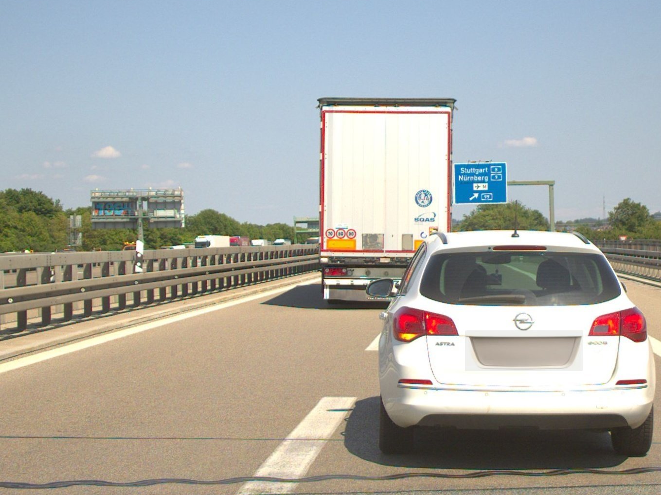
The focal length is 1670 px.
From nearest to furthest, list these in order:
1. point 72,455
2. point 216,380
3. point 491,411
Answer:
point 491,411 < point 72,455 < point 216,380

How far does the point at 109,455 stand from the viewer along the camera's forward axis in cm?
1111

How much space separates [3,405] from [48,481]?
4.23m

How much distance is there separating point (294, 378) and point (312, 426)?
4.08 meters

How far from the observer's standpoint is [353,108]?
31.2 metres

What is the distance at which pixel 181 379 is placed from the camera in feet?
54.2

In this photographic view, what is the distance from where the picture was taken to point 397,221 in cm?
3147

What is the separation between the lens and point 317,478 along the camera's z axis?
1010 cm

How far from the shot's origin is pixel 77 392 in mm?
15257

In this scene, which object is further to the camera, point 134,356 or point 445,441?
point 134,356

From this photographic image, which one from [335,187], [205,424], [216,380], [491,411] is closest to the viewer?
[491,411]

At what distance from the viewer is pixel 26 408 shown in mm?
13993

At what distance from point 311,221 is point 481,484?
21.8m

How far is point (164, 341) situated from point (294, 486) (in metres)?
12.5

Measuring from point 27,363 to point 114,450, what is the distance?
24.8ft

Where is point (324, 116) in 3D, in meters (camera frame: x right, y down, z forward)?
(-0.11, -2.43, 31.10)

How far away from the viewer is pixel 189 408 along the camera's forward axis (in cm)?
1393

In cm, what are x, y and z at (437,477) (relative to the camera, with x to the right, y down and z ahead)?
(64, 136, 991)

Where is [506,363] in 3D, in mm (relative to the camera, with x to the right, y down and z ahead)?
(1003, 657, 9500)

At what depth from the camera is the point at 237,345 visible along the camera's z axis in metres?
21.4

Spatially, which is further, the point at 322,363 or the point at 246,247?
the point at 246,247

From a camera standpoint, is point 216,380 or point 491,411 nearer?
point 491,411

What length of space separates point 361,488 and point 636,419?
164 cm
